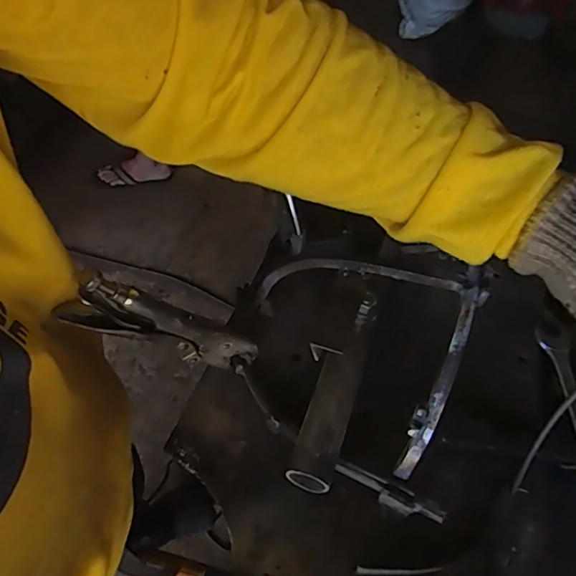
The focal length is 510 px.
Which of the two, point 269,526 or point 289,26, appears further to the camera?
point 269,526

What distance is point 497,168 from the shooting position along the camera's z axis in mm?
265

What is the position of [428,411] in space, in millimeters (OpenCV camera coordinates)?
(95, 83, 347)

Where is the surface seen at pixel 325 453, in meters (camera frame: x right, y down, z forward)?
(0.027, 0.119, 0.370)

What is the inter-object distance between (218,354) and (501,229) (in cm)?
23.3

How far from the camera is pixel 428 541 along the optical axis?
14.69 inches

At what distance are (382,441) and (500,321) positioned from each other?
18.4 centimetres

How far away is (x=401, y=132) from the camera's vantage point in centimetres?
27.7

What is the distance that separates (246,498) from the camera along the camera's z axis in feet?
1.285

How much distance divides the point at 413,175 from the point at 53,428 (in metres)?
0.240

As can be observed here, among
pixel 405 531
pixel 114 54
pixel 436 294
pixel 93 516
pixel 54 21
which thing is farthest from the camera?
pixel 436 294

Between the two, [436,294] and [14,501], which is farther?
[436,294]

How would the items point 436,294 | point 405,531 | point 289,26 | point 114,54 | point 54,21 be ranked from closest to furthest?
point 54,21
point 114,54
point 289,26
point 405,531
point 436,294

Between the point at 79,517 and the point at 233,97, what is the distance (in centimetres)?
25.4

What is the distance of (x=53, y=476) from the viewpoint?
0.277m

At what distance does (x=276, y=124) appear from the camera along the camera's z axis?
28.4cm

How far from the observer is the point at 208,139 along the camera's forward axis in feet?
0.990

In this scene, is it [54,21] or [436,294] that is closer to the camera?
[54,21]

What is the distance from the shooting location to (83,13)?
0.217m

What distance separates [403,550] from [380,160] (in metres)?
0.273

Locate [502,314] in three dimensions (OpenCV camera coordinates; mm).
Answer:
(212, 27, 510)

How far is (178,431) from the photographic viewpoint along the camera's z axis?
1.363 ft

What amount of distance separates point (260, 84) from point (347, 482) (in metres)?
0.295
